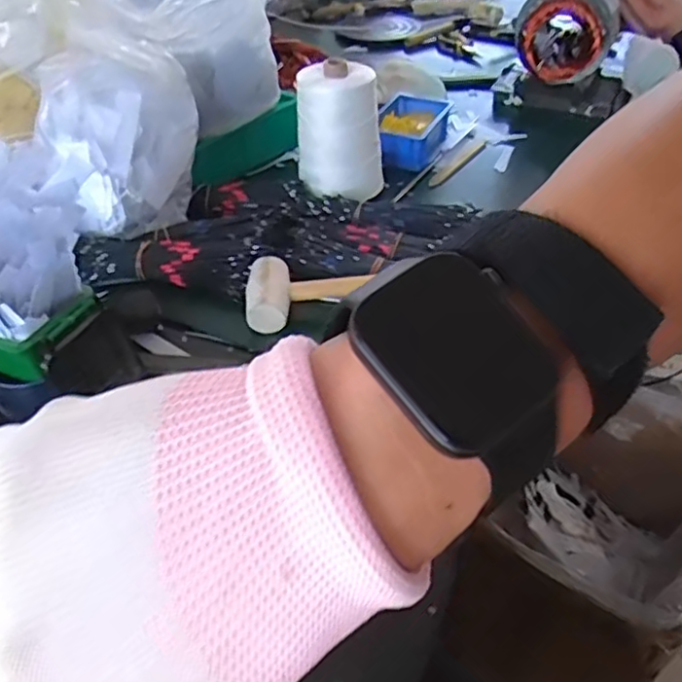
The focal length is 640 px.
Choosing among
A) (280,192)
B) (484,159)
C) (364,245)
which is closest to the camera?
(364,245)

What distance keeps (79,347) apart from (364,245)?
0.330 metres

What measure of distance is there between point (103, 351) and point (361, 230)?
341 mm

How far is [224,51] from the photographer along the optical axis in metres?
0.799

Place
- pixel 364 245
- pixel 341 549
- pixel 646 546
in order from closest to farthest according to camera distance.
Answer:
pixel 341 549, pixel 364 245, pixel 646 546

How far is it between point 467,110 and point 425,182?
283 millimetres

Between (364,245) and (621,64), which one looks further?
(621,64)

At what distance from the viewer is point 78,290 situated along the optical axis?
537 mm

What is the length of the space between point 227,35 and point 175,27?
0.199ft

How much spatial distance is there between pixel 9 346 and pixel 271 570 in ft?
1.425

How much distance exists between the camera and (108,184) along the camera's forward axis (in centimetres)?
73.4

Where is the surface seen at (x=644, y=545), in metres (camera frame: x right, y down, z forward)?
(0.538, 0.362, 1.112)

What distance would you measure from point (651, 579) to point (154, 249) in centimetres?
91.6

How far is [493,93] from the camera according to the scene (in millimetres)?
1156

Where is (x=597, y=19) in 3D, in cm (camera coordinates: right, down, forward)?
(40.2, -50.2, 99.1)

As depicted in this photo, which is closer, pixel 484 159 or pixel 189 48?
pixel 189 48

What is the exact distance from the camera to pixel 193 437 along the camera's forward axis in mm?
144

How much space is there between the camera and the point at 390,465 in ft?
0.463

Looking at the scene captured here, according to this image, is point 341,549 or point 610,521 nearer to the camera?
point 341,549

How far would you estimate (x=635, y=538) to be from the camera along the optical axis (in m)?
1.115

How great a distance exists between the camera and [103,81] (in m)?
0.746

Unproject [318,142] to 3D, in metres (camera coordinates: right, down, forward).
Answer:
(-0.029, -0.258, 0.836)

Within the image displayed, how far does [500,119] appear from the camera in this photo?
3.735 ft
